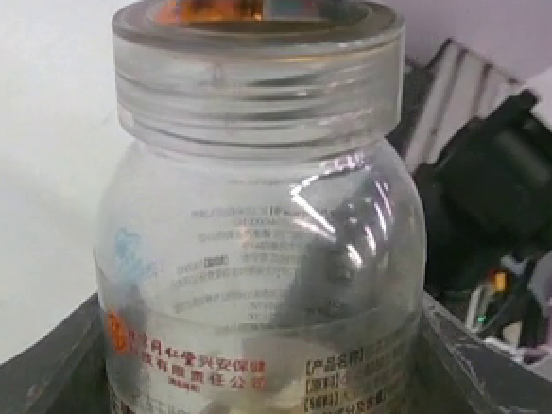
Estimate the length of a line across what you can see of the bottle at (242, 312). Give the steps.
Physical size: about 4.8 cm
Opposite edges: (104, 312), (418, 312)
Apparent size = 418 - 104 = 314 px
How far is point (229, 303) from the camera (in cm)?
10.1
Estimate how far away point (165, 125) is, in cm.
9.7
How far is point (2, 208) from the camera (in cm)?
43.9
